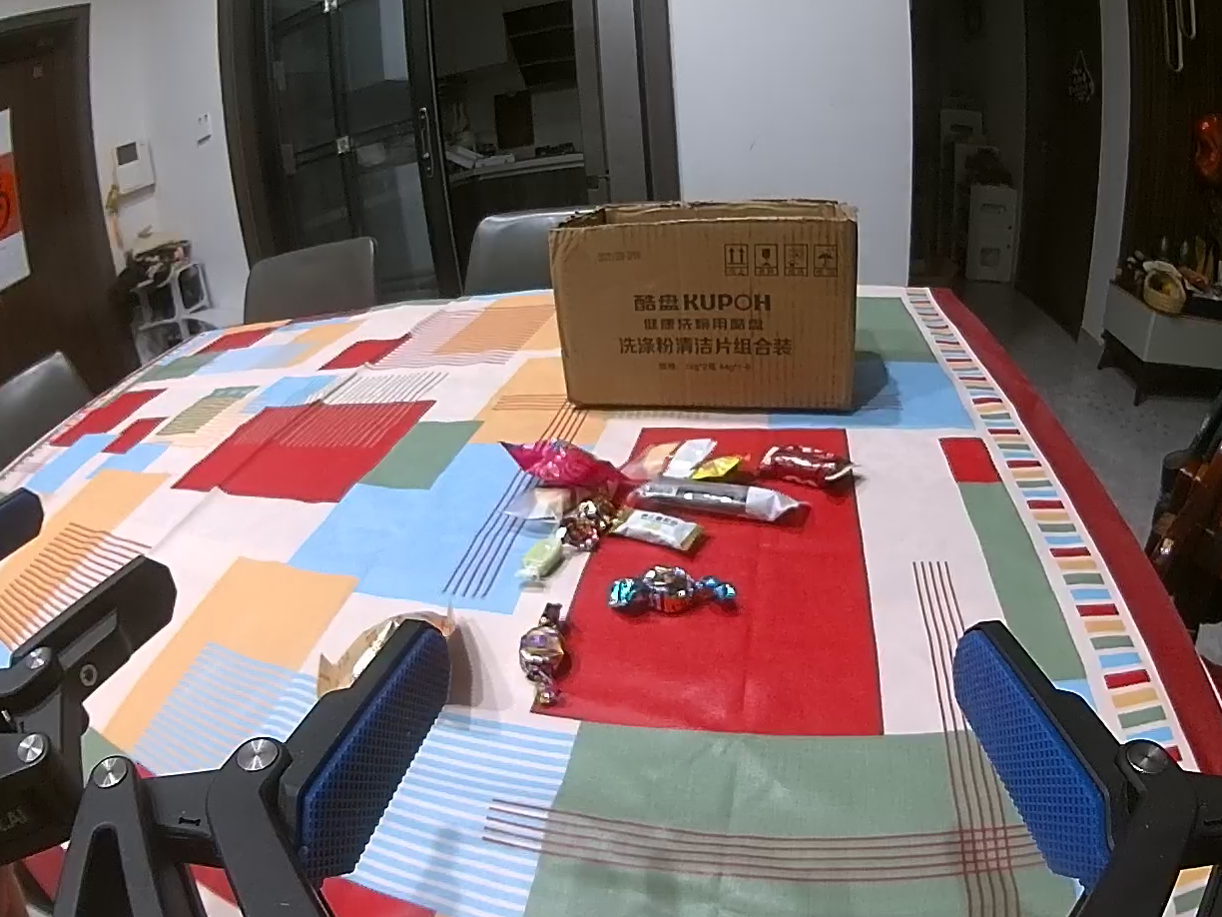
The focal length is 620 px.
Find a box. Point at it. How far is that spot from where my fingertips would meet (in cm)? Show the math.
Where the fingertips would meet: pixel (707, 610), depth ≈ 12.9 cm
Box: pixel (684, 304), depth ≈ 44.8 cm
Ahead = object depth - fingertip depth = 44.8 - 12.9 = 31.9 cm
Right of the fingertips ≈ -1.4 cm
Down from the fingertips ≈ -13.7 cm
Total distance = √(ahead² + right² + down²) = √(31.9² + (-1.4)² + (-13.7)²) = 34.7 cm
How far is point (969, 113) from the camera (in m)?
3.125
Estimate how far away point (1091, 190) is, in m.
2.197
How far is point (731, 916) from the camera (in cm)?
16.9
